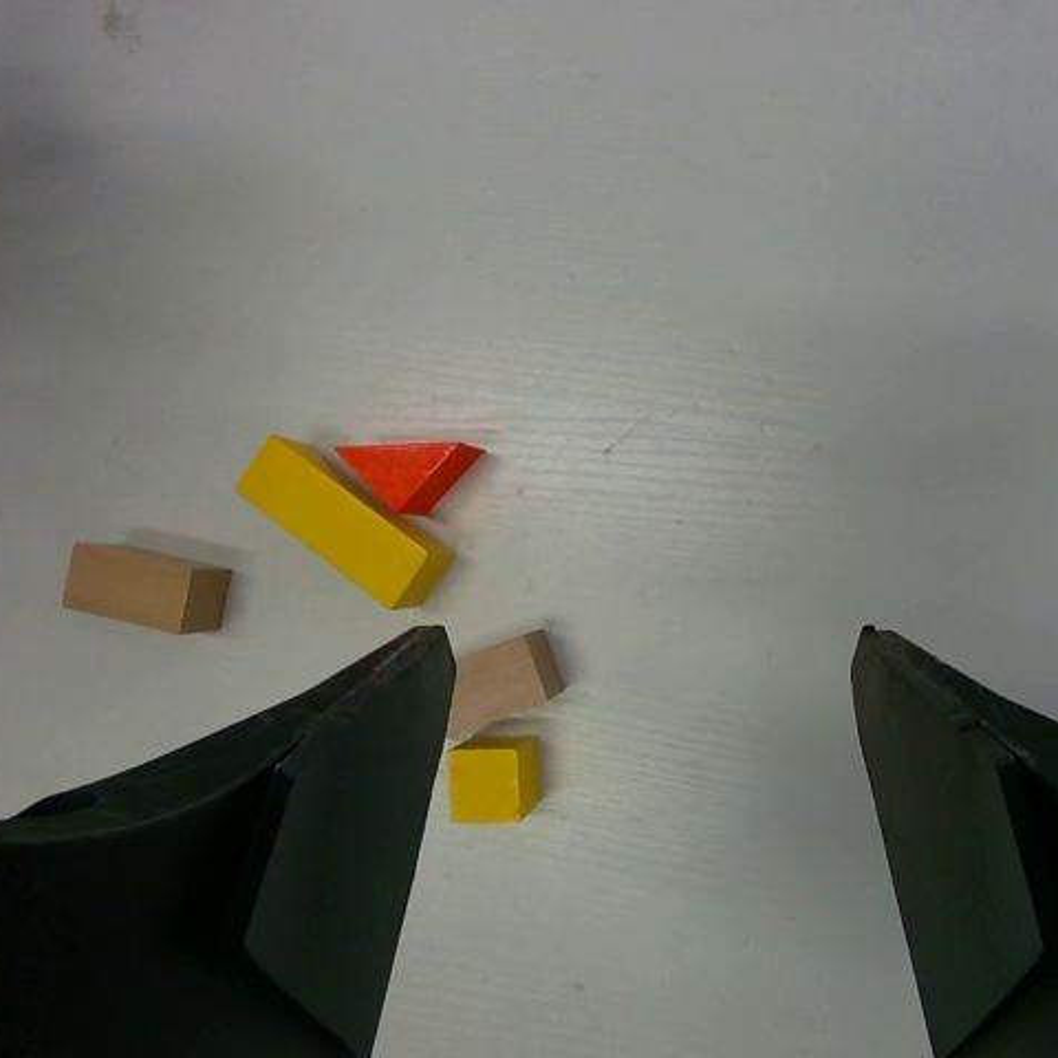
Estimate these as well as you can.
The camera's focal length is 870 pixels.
For the long yellow block at <289, 483> to get to the small yellow block at <494, 772>, it must be dragged across the image to the right.
Looking at the image, the small yellow block at <494, 772> is positioned relative to the red triangle in this vertical direction: down.
In the camera's frame, moving the red triangle at <413, 474> to where the long yellow block at <289, 483> is takes 46 mm to the left, 3 mm down and 7 mm forward.
